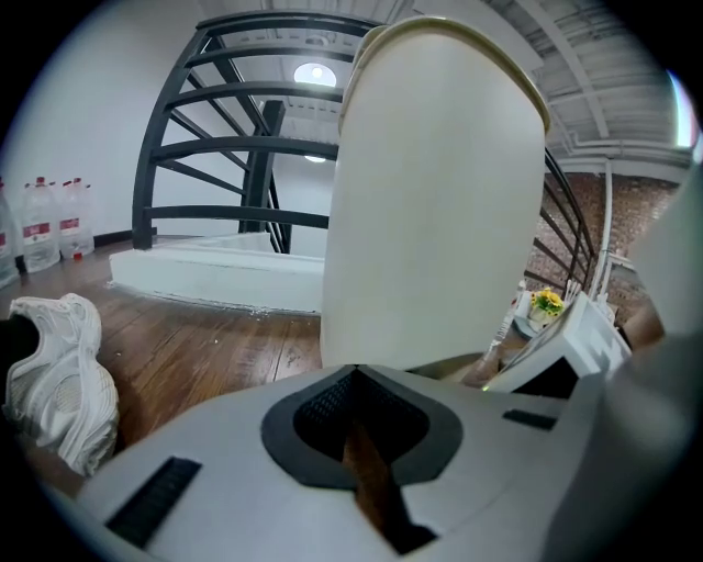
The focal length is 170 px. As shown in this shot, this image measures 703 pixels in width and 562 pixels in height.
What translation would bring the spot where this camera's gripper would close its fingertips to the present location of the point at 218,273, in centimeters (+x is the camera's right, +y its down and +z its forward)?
(-31.1, -7.2, 20.3)

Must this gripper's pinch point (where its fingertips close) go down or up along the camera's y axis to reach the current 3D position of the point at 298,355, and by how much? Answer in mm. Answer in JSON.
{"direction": "down", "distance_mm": 64}

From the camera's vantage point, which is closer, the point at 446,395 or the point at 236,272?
the point at 446,395

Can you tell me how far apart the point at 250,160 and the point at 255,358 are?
135.5 cm

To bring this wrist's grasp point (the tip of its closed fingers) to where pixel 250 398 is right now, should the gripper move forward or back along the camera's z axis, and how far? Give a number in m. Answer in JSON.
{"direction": "back", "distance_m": 0.052}

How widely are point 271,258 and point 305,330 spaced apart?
25.4 cm

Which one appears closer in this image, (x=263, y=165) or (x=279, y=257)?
(x=279, y=257)

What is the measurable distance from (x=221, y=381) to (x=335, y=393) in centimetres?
19.6

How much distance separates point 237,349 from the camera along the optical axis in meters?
0.224

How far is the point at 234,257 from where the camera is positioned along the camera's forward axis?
15.27 inches

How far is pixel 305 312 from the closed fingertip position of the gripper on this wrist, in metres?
0.292

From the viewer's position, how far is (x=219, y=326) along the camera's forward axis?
0.261 metres

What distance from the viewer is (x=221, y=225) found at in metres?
2.138

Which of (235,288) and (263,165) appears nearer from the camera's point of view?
(235,288)

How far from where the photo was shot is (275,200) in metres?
1.758

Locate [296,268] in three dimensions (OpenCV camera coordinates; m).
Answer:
(-0.131, -0.032, 0.369)

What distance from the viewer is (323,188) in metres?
3.586

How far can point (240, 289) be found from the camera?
331mm

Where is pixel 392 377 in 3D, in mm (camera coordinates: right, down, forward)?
(23, 55, 88)

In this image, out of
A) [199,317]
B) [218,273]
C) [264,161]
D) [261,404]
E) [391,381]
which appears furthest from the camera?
[264,161]

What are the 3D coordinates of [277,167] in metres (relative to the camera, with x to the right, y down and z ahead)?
(-1.784, -2.712, 3.254)

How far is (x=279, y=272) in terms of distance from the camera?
1.127ft

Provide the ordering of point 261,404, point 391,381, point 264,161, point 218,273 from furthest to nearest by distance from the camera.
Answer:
point 264,161 > point 218,273 > point 391,381 > point 261,404

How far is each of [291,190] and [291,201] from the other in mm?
262

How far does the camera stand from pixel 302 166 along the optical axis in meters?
3.358

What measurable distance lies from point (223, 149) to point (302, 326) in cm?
49.0

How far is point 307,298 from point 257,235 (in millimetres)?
1132
